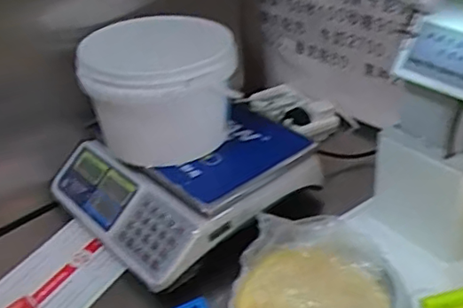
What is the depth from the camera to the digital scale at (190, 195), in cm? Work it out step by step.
Edge pixels: (116, 257), (300, 134)
Actual size across the line of sight: about 36.0 cm
Apparent size = sqrt((300 - 116)^2 + (257 - 134)^2) = 221 px
Focal length: about 560 px
Depth = focal length * actual size / apparent size = 560 * 36.0 / 221 = 91.2 cm
